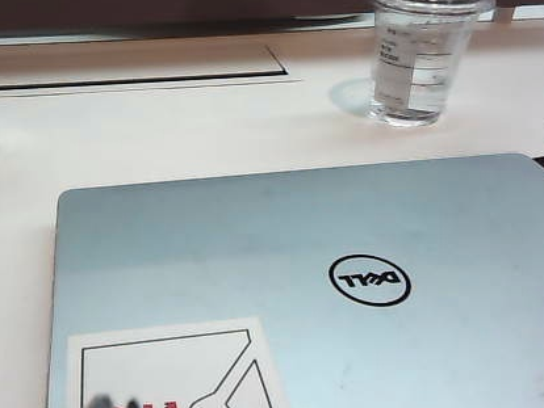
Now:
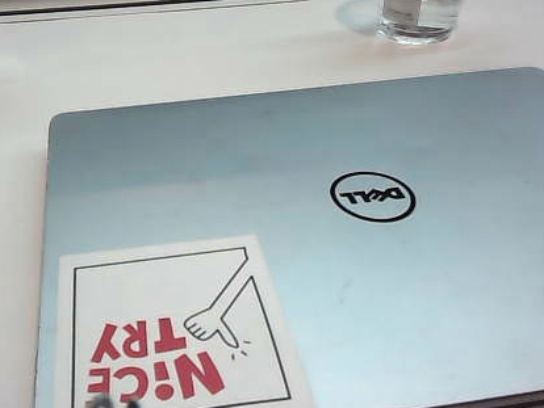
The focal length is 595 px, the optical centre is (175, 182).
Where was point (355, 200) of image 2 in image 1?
[353, 283]
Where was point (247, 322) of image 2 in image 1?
[251, 407]
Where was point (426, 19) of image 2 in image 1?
[416, 102]
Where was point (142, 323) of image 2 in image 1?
[149, 407]
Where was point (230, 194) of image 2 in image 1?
[233, 275]
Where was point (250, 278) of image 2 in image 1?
[253, 362]
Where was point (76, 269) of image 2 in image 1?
[84, 350]
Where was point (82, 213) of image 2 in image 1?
[89, 291]
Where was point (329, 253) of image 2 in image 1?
[329, 338]
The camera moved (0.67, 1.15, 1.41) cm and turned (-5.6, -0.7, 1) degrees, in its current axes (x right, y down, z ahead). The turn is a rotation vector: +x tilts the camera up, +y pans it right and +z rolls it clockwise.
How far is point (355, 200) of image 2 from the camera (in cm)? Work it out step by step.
In image 1: (353, 283)
Lens distortion: small
With the camera's turn undone = (353, 283) rotated by (5.6, 0.7, -1) degrees = (360, 221)
Shift in y = 221 - 200 = 21 px
Pixels from centre = 221 - 182 = 39 px
Depth = (focal length * move down - pixels from centre * move ahead) / shift = (595 * 1.15 - 39 * 1.41) / 21 = (684.25 - 54.99) / 21 = 629.26 / 21 = 30.0 cm
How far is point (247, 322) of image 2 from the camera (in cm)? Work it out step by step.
In image 1: (251, 407)
Lens distortion: small
With the camera's turn undone = (251, 407) rotated by (5.6, 0.7, -1) degrees = (259, 342)
Shift in y = 342 - 322 = 20 px
Pixels from centre = 342 - 182 = 160 px
Depth = (focal length * move down - pixels from centre * move ahead) / shift = (595 * 1.15 - 160 * 1.41) / 20 = (684.25 - 225.6) / 20 = 458.65 / 20 = 22.9 cm
